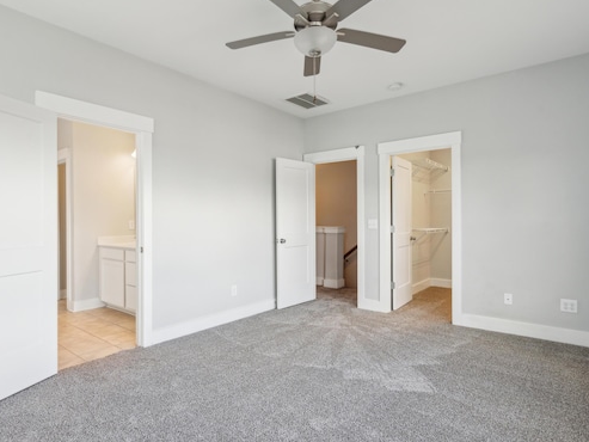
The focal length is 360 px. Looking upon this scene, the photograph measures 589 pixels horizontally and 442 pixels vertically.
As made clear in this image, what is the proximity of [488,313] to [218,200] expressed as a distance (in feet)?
10.5

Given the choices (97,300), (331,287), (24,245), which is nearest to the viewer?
(24,245)

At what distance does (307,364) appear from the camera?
117 inches

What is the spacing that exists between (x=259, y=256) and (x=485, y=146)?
2890mm

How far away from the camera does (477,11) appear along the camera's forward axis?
2.69 meters

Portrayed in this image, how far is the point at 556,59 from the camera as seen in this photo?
3.57m

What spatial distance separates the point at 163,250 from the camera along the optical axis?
3479mm

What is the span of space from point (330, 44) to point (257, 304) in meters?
3.23

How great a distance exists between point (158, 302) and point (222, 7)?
2620mm

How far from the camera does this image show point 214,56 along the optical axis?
3.30m

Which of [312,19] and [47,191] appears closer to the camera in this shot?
[312,19]

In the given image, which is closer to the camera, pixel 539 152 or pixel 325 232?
pixel 539 152

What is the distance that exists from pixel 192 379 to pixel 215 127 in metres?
2.65

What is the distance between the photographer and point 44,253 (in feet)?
8.44

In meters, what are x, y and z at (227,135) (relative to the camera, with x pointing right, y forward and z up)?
(-0.80, 4.20, 1.01)

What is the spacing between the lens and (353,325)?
407 centimetres

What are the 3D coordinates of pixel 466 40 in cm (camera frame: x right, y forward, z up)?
(145, 313, 154)

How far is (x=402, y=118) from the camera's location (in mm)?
4511

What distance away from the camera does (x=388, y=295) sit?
185 inches

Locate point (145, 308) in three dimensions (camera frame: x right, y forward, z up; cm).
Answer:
(-141, 330, -83)

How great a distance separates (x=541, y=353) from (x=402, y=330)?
1.20 m

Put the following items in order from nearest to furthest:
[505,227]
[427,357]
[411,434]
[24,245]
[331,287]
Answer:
[411,434]
[24,245]
[427,357]
[505,227]
[331,287]

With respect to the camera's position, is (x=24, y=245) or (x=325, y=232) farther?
(x=325, y=232)
